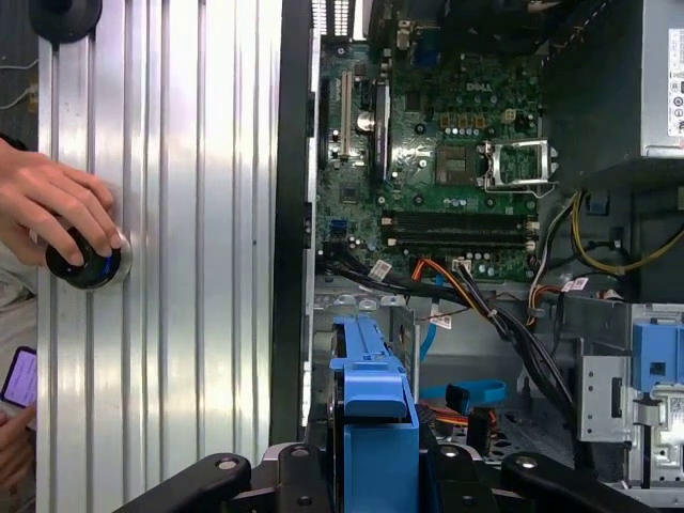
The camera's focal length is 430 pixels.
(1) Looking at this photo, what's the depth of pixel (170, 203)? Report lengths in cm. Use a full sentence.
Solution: Pixel (170, 203) is at a depth of 45.7 cm.
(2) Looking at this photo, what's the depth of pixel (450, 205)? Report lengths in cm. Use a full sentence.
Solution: Pixel (450, 205) is at a depth of 43.9 cm.
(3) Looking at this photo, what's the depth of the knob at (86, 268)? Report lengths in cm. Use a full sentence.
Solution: The knob at (86, 268) is at a depth of 40.7 cm.
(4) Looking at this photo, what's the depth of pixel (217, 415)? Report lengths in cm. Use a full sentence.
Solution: Pixel (217, 415) is at a depth of 45.3 cm.
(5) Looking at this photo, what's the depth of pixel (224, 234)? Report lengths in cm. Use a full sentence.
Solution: Pixel (224, 234) is at a depth of 45.7 cm.
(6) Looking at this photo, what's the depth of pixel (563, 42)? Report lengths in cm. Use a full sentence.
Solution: Pixel (563, 42) is at a depth of 40.2 cm.
